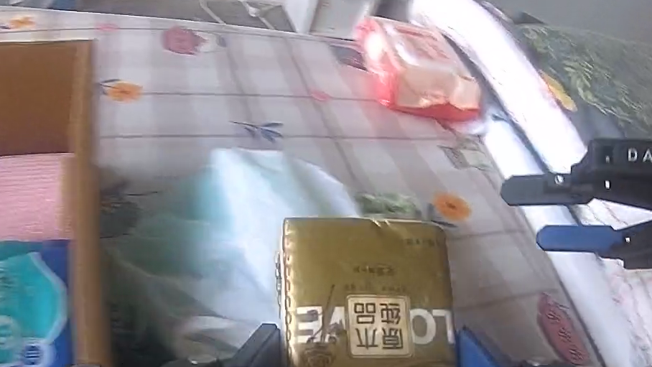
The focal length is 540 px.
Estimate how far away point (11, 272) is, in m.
0.253
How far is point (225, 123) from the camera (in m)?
0.505
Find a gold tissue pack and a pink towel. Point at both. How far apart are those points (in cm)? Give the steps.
Gold tissue pack: pixel (372, 339), depth ≈ 13.7 cm
Pink towel: pixel (16, 199), depth ≈ 31.3 cm
Gap across the image ≈ 24.8 cm
Depth gap = 31.3 - 13.7 = 17.6 cm
Distance = √(gap across the image² + depth gap²) = √(24.8² + 17.6²) = 30.4 cm
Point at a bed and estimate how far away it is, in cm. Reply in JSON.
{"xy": [250, 95], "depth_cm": 55.2}
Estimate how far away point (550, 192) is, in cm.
29.0
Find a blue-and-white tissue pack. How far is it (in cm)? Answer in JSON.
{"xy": [9, 303], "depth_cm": 23.9}
